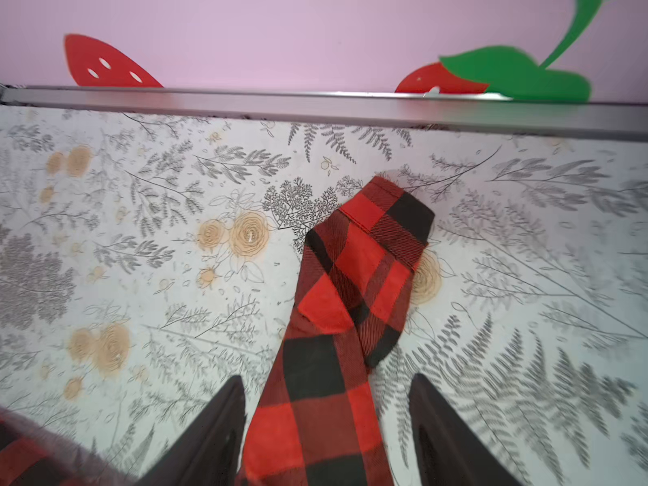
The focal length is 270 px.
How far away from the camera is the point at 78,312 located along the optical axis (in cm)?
28.8

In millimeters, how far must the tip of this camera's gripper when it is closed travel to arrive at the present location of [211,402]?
36

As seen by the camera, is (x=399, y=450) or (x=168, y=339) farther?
(x=168, y=339)

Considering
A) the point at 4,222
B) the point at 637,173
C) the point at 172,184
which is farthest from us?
the point at 4,222

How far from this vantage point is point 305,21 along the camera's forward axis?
208mm

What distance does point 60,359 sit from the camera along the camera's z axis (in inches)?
11.13

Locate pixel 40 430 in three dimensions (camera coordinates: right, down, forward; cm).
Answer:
(-27.7, 17.1, 27.2)

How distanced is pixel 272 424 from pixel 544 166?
25.0 centimetres

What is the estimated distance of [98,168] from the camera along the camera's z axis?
12.64 inches

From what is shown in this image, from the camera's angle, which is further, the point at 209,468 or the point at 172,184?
the point at 172,184

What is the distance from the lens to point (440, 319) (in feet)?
0.637

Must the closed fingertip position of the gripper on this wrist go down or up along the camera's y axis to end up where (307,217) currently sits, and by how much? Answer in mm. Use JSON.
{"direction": "up", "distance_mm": 70}

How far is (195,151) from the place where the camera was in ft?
0.936

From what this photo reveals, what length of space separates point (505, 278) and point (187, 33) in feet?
1.082

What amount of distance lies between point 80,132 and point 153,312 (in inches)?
9.87

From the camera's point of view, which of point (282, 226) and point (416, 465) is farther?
point (282, 226)

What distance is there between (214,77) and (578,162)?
33.7 cm

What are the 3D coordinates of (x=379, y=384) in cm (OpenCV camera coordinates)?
(4.0, 9.5, 19.8)

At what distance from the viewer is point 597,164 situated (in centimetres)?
18.5

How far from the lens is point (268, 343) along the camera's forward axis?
22.6 centimetres

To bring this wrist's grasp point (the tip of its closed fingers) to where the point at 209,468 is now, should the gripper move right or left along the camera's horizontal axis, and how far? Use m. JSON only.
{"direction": "left", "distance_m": 0.029}

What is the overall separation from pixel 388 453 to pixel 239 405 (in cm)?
14.8

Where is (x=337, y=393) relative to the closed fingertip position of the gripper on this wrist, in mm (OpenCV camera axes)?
(9, 42, 81)

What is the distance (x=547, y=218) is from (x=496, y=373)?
106 mm

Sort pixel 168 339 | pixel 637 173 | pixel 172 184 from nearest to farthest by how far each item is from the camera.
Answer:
1. pixel 637 173
2. pixel 168 339
3. pixel 172 184

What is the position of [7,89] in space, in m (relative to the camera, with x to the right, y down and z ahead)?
(-0.482, -0.220, 0.416)

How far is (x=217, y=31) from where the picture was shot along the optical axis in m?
0.238
